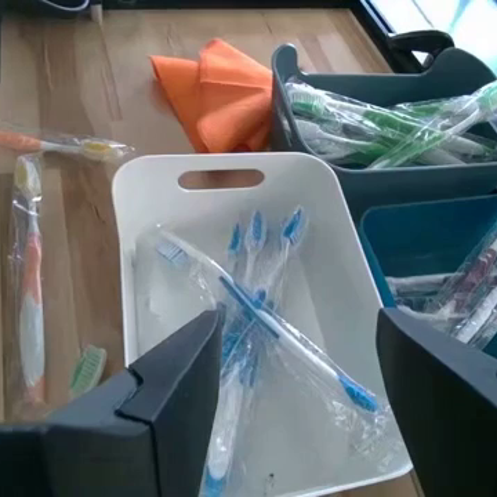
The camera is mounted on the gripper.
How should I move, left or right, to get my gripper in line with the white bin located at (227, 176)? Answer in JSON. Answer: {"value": "left"}
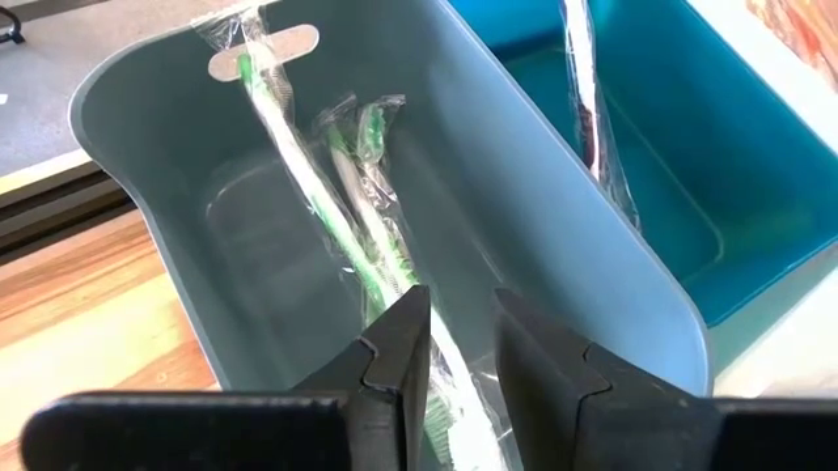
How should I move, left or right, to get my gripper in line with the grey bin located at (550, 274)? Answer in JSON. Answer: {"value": "right"}
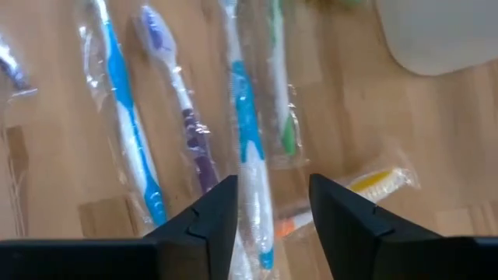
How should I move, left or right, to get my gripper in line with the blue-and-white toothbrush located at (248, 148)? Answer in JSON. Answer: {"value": "left"}
